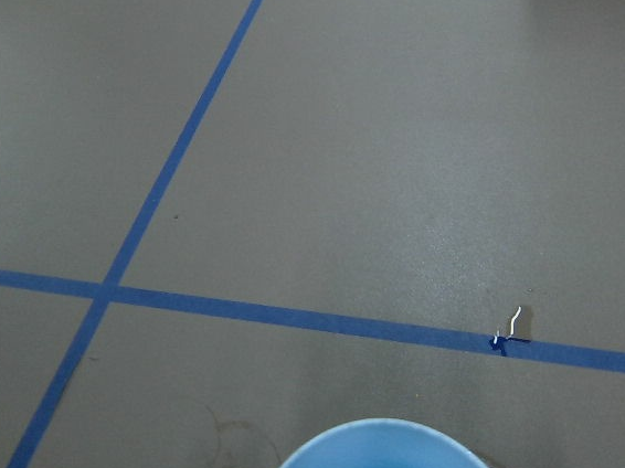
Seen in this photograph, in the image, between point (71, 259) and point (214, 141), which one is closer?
point (71, 259)

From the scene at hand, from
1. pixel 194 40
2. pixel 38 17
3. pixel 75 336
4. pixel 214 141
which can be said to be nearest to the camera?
pixel 75 336

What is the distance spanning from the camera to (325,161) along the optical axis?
0.33 metres

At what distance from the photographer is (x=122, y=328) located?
10.62 inches

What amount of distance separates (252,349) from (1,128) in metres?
0.28

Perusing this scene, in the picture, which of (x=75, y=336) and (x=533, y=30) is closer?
(x=75, y=336)

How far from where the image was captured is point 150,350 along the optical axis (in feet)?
0.85

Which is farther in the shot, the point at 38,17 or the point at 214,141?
the point at 38,17

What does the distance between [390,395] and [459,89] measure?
225 millimetres

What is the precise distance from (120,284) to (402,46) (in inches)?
10.61

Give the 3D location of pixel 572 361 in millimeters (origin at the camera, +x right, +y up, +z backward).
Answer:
(120, -59, -233)

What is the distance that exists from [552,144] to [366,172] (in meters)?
0.12

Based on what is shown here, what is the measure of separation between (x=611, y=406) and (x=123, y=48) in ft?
1.43

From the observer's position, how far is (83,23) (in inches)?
18.62

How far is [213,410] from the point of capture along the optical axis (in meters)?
0.24

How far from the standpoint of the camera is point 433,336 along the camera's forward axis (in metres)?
0.25

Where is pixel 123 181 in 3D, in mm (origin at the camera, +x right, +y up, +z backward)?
(-125, 35, -337)

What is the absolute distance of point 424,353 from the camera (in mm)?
243

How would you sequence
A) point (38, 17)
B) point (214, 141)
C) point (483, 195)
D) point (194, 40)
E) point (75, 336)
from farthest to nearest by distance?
point (38, 17) → point (194, 40) → point (214, 141) → point (483, 195) → point (75, 336)

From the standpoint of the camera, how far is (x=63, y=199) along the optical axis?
33.3cm

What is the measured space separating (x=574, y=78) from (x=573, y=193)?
0.354ft

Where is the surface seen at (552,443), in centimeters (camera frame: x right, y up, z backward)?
(10.1, -8.8, -21.3)

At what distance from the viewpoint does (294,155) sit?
0.33 metres
